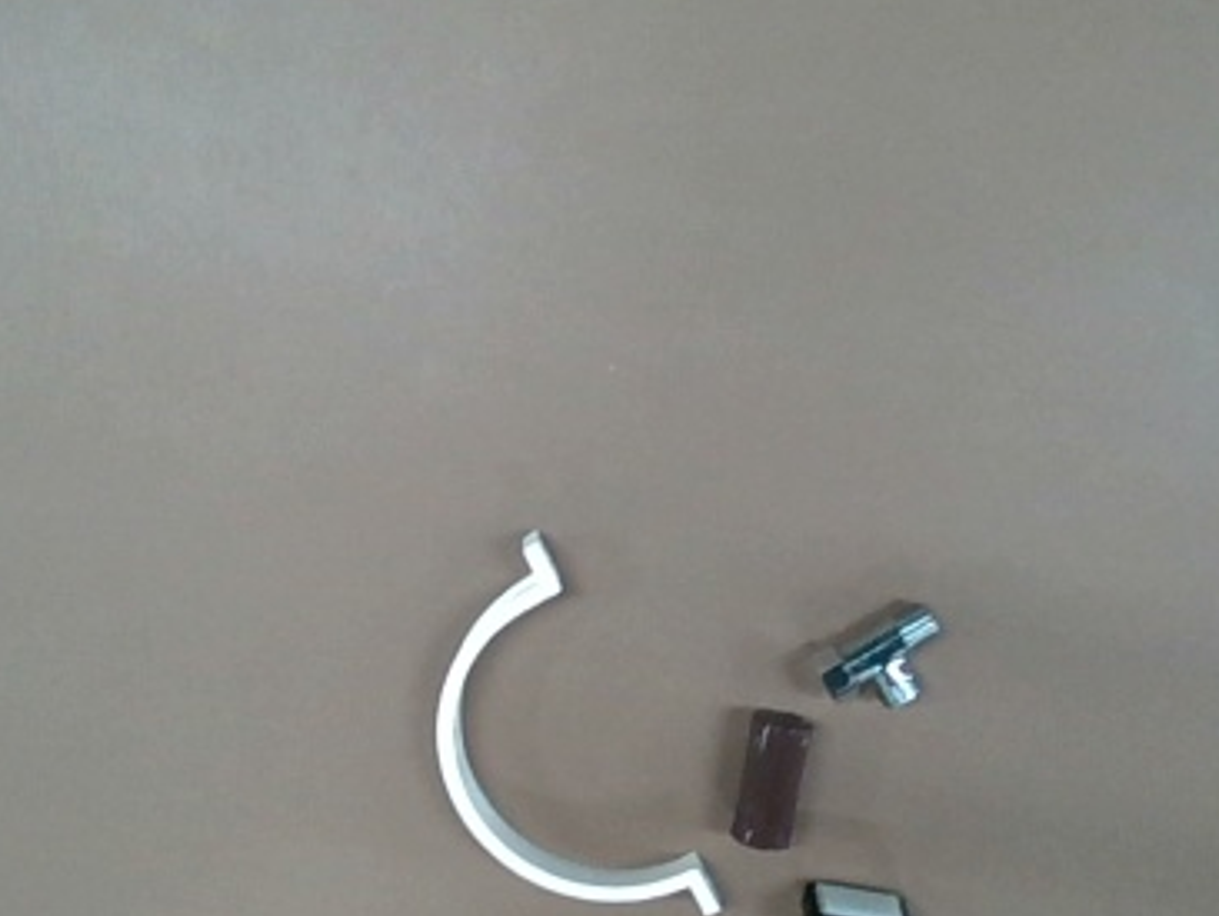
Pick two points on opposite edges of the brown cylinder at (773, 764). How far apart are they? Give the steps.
Real size ≈ 6.5 cm
Endpoints: (759, 849), (783, 714)
Size in pixels = √((783 - 759)² + (849 - 714)²) = 137 px
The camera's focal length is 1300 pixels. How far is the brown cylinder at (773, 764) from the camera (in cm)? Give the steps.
Distance = focal length × real size / size in pixels = 1300 × 6.5 / 137 = 61.7 cm
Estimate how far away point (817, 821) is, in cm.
62.8
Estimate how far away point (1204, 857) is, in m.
0.629
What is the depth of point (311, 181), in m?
0.571
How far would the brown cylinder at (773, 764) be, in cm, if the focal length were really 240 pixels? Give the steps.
Distance = focal length × real size / size in pixels = 240 × 6.5 / 137 = 11.4 cm
